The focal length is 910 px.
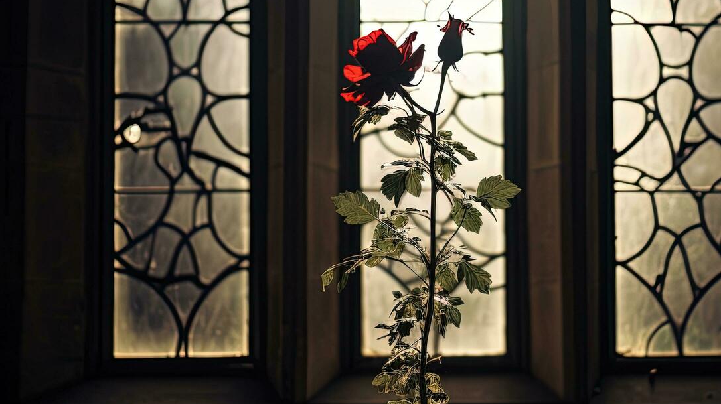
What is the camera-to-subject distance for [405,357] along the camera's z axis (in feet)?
6.31

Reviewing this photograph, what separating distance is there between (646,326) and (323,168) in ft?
3.91

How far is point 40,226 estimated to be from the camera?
2.95 m

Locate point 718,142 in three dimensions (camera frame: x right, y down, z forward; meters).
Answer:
(1.20, -0.20, 2.98)

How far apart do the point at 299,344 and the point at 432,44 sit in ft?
3.49

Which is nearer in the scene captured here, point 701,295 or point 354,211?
point 354,211

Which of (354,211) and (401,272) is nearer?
(354,211)

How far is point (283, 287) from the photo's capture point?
2833 mm

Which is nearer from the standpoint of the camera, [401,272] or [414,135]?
[414,135]

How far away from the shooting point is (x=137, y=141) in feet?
10.4

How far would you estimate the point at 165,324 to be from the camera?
3.14 m

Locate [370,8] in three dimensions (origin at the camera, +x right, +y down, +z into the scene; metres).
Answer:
(0.03, -0.66, 3.09)

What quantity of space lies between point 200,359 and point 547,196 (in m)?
1.26

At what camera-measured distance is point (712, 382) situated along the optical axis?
2.86 meters

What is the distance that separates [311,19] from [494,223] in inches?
34.7

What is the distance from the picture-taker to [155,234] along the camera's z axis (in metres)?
3.15

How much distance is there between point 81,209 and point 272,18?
0.88 m

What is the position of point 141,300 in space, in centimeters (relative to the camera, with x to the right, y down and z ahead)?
(-73, 33, 315)

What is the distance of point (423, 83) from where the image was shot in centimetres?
290

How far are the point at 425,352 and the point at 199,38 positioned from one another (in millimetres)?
1684

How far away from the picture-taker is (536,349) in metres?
2.92
